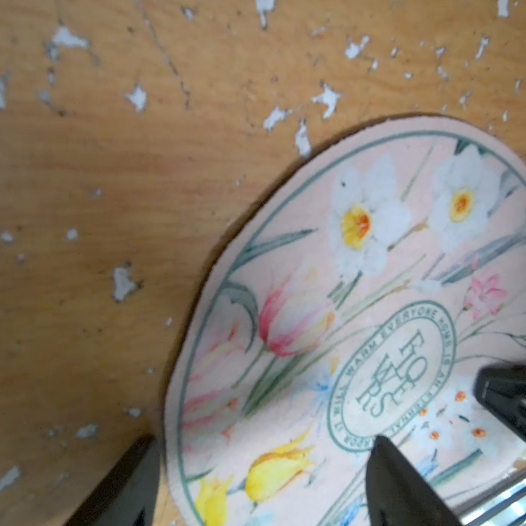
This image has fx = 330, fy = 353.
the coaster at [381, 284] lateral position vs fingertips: 0.04 metres right
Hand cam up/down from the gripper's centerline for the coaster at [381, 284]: Up
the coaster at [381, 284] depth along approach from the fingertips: 0.03 metres
